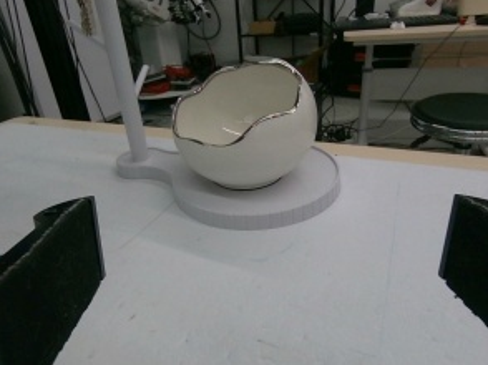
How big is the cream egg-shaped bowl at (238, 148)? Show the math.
Real size ≈ 12.1 cm
Opposite edges: (174, 139), (315, 115)
Size in pixels = √((315 - 174)² + (139 - 115)²) = 143 px
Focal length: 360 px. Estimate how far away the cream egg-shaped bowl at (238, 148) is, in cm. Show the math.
Depth = focal length × real size / size in pixels = 360 × 12.1 / 143 = 30.5 cm
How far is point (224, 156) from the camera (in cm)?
29.1
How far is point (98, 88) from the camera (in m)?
1.988
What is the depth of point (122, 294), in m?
0.253
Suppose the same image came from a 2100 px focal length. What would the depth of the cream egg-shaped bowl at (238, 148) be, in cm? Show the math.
Depth = focal length × real size / size in pixels = 2100 × 12.1 / 143 = 177.7 cm
